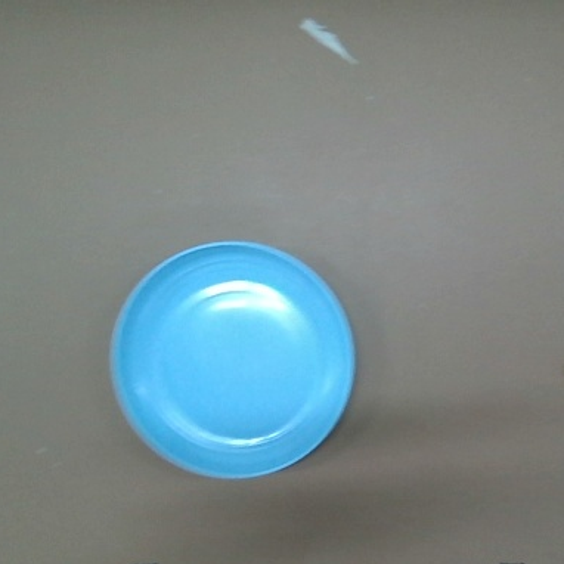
true width of the blue plate at (234, 343): 7.9 inches
measured depth of the blue plate at (234, 343): 19.3 inches
